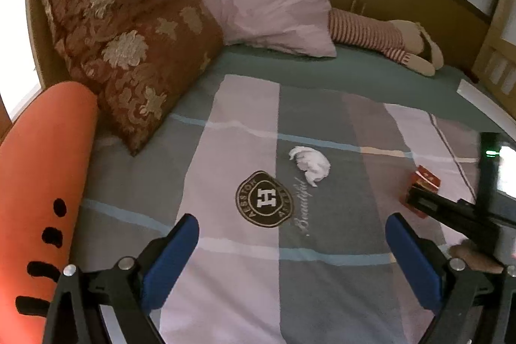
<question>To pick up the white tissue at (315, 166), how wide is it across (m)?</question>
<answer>Roughly 0.038 m</answer>
